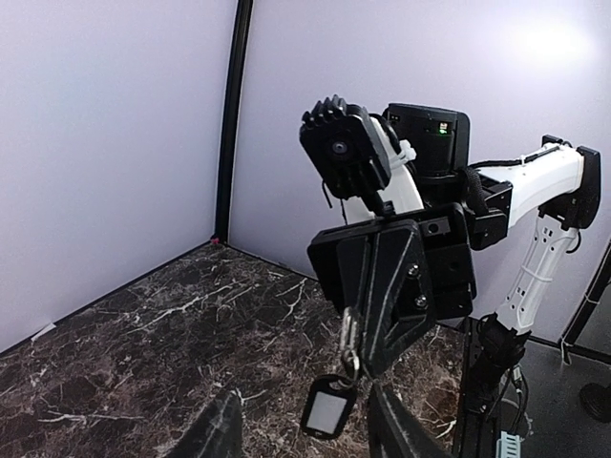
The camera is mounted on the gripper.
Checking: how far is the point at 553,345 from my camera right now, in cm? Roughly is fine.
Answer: 61 cm.
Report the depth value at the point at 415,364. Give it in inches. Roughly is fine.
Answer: 22 in.
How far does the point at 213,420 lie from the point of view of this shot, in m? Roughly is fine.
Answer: 0.07 m.
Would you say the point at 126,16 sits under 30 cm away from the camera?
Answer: Nope.
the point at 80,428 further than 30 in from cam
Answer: Nope.
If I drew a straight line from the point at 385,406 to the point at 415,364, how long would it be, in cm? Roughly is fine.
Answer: 57 cm.
